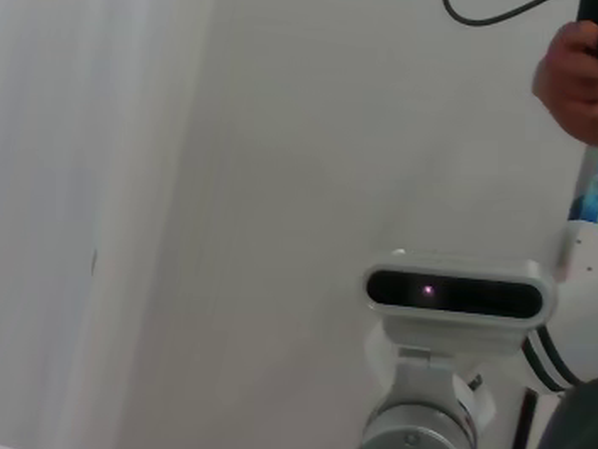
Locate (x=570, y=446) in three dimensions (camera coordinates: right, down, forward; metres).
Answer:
(0.298, 0.246, 1.157)

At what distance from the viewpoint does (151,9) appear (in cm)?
139.3

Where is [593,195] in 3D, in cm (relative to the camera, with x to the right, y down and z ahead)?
(49.9, -4.8, 179.6)

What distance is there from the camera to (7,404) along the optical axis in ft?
3.91

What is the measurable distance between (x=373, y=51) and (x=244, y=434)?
0.69 metres

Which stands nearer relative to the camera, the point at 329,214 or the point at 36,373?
the point at 36,373

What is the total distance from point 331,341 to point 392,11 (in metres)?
0.57

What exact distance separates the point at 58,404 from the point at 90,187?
12.04 inches

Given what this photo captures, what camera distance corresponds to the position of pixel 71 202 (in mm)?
1253

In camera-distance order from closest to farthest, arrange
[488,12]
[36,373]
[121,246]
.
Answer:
[36,373] < [121,246] < [488,12]

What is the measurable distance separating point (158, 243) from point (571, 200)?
69.4cm

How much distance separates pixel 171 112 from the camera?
5.263 ft

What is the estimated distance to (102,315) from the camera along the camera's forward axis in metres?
1.48

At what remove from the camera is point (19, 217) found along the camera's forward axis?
110.1cm

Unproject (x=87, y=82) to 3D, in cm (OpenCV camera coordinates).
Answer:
(-25.0, -16.8, 121.5)

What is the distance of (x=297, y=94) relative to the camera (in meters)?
1.75

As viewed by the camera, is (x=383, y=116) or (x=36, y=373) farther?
(x=383, y=116)

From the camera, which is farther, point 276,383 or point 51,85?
point 276,383

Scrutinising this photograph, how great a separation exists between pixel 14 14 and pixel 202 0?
0.68 m

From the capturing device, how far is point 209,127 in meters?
1.76

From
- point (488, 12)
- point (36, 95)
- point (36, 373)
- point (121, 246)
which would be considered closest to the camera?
point (36, 95)

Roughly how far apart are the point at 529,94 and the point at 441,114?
0.485 feet

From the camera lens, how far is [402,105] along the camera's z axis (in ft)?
5.76
